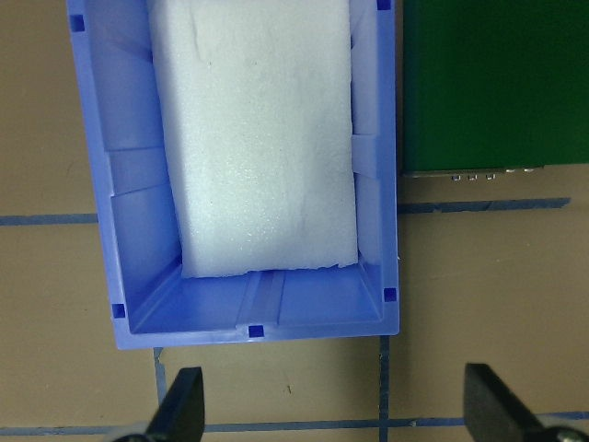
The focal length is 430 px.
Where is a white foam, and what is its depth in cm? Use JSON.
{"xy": [252, 73], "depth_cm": 37.5}
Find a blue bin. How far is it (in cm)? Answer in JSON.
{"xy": [160, 308], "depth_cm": 35.1}
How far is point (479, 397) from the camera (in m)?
0.129
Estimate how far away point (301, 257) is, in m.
0.408
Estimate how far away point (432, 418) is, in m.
0.476
